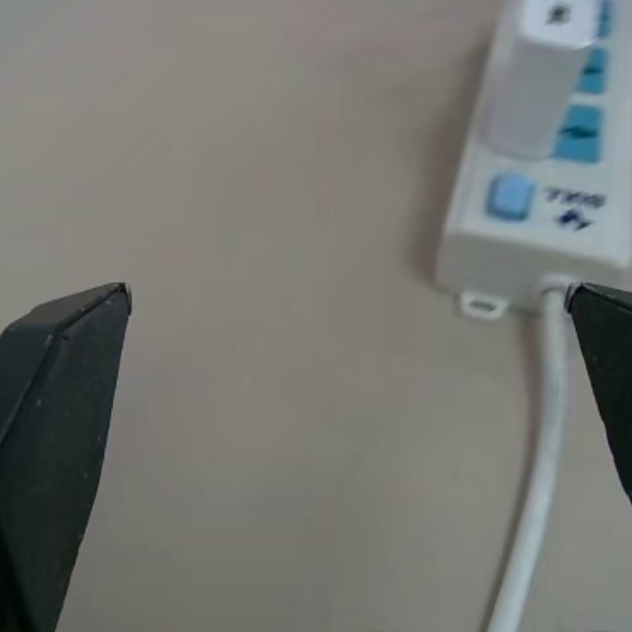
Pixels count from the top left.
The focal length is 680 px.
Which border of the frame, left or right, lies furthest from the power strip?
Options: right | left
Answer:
left
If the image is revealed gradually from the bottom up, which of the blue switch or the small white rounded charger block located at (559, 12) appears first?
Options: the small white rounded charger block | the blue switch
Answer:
the blue switch
